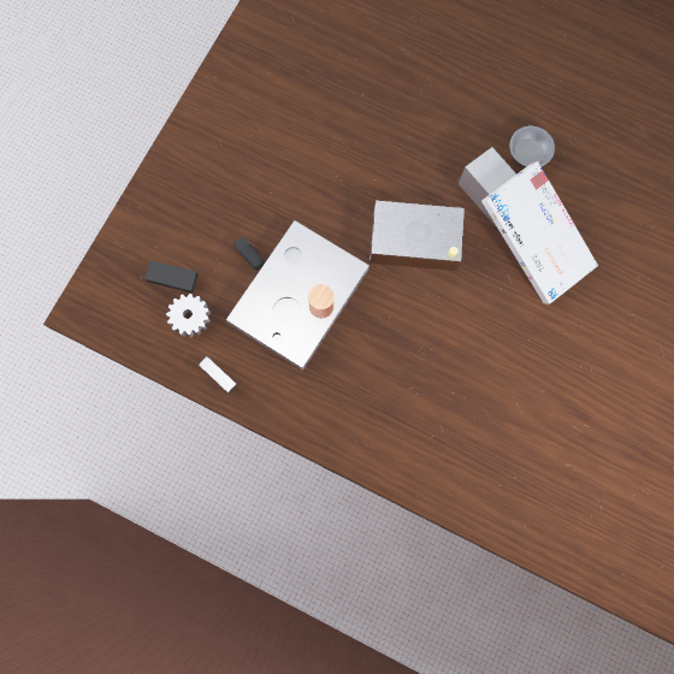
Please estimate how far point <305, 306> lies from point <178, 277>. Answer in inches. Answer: 7.5
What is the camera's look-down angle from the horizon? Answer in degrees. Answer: 77
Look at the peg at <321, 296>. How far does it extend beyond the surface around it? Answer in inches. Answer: 2.1
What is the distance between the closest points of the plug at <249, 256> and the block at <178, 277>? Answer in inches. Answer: 2.6
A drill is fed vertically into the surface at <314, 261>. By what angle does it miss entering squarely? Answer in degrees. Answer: 0
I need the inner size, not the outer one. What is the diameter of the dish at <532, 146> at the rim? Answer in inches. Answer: 2.4
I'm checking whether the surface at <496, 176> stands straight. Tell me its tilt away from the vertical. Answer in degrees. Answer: 90
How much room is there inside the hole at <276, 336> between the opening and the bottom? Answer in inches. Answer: 0.7
